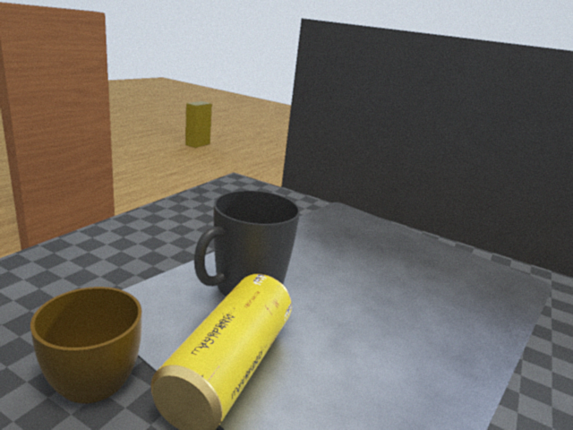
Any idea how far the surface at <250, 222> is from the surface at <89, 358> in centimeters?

22.9

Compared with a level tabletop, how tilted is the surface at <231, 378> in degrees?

60

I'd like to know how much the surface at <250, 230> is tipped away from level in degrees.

89

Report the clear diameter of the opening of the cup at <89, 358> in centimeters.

6.5

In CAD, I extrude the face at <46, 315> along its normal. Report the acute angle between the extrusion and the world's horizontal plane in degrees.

1

